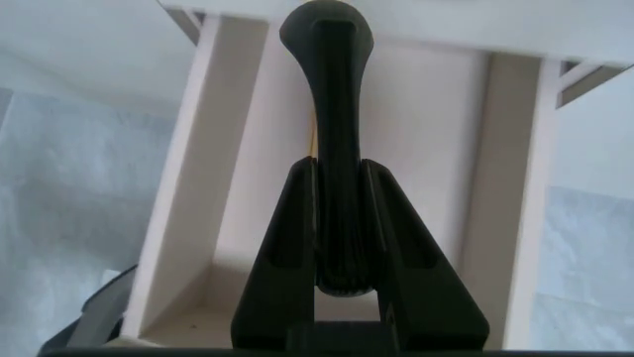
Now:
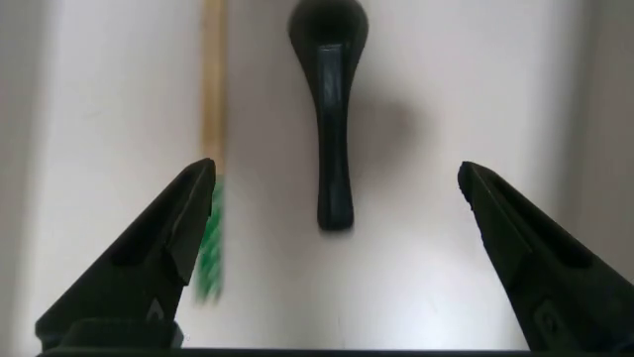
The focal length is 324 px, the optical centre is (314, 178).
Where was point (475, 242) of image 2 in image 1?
[431, 225]
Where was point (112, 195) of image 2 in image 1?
[262, 188]
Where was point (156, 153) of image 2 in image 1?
[284, 170]
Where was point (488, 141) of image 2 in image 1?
[438, 176]
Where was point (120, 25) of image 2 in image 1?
[276, 115]
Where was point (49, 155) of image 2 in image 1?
[239, 167]
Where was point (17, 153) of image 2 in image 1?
[230, 165]
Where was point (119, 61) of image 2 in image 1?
[273, 130]
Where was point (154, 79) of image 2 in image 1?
[287, 138]
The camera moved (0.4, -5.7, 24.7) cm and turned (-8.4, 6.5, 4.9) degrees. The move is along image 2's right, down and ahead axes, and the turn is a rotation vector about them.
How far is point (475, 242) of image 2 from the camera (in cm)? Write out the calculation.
In image 1: (431, 225)
Lens distortion: small
Corrected for the turn = (431, 225) rotated by (8.4, -6.5, -4.9) degrees = (392, 168)
Parallax in x = 392 - 475 = -83 px
Pixels from centre = 392 - 314 = 78 px
Depth = (focal length × move right - pixels from centre × move ahead) / parallax = (324 × 0.4 - 78 × 24.7) / (-83) = (129.6 - 1926.6) / (-83) = -1797 / (-83) = 21.7 cm
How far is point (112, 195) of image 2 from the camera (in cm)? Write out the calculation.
In image 1: (262, 188)
Lens distortion: small
Corrected for the turn = (262, 188) rotated by (8.4, -6.5, -4.9) degrees = (222, 146)
Parallax in x = 222 - 112 = 110 px
Pixels from centre = 222 - 314 = -92 px
Depth = (focal length × move right - pixels from centre × move ahead) / parallax = (324 × 0.4 - (-92) × 24.7) / 110 = (129.6 - (-2272.4)) / 110 = 2402 / 110 = 21.8 cm
